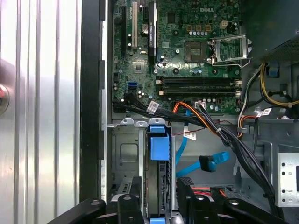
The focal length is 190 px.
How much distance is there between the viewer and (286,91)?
0.363 meters

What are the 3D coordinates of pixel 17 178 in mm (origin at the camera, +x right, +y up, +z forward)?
(-263, -130, 367)

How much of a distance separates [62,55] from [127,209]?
1.194ft

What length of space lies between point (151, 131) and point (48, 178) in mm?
282

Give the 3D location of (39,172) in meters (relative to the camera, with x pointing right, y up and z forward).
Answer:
(-0.217, -0.116, 0.368)

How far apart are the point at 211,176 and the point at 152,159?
0.696ft

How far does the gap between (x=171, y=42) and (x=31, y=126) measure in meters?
0.326

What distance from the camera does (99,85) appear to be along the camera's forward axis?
0.652ft

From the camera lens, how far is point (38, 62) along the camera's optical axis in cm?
37.4

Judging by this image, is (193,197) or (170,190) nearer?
(193,197)

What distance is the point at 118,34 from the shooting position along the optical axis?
35.5 centimetres

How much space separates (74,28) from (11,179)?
330 millimetres

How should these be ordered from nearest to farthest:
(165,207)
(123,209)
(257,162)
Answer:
(123,209), (165,207), (257,162)

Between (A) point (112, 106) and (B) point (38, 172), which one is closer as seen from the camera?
(A) point (112, 106)

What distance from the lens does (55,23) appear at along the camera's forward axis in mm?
376

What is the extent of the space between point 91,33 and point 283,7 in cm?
26.1

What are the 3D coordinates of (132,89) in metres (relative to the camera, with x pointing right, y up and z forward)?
(-0.029, 0.046, 0.348)

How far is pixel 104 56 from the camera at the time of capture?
20.2 cm

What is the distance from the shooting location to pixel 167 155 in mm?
211

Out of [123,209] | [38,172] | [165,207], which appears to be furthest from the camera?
[38,172]

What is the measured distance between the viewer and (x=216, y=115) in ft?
1.163

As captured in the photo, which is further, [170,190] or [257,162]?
[257,162]

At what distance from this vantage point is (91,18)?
197 millimetres
